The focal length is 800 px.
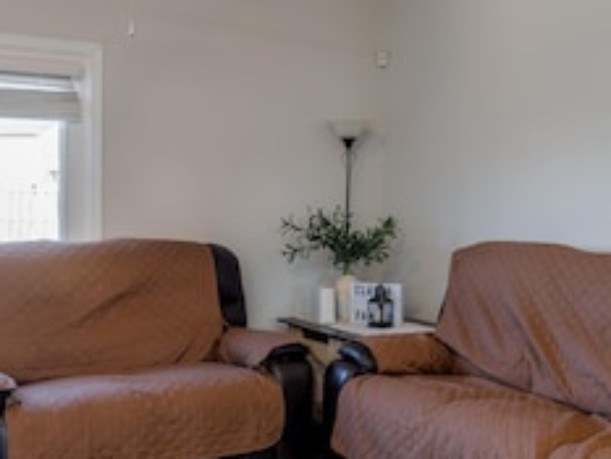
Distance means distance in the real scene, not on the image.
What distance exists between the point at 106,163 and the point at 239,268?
2.97 ft

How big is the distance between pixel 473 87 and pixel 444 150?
41 centimetres

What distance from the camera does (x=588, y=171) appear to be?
3626 mm

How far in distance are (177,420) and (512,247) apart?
1667 millimetres

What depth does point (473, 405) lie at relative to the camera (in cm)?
297

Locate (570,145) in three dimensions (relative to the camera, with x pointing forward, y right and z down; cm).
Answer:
(371, 127, -40)

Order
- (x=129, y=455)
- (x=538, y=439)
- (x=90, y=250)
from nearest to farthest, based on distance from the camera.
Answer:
(x=538, y=439), (x=129, y=455), (x=90, y=250)

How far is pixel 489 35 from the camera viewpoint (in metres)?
4.18

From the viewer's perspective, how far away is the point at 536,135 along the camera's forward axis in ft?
12.8

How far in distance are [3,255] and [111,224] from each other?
64cm

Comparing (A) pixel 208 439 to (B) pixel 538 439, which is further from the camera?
(A) pixel 208 439

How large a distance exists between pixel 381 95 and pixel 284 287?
1366 mm

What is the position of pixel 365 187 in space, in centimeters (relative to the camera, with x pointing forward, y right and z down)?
(500, 39, -27)

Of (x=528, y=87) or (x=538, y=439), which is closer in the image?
(x=538, y=439)

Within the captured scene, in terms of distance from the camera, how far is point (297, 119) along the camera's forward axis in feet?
15.6

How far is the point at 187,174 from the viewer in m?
4.40

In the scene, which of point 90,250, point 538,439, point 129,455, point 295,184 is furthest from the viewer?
point 295,184

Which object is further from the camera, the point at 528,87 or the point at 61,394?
the point at 528,87

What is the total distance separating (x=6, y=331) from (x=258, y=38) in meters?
2.14

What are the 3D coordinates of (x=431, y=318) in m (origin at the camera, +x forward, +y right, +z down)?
(4.54, 0.73, 0.50)

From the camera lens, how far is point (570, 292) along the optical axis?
3270mm

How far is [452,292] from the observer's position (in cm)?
380

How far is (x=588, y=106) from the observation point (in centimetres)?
362
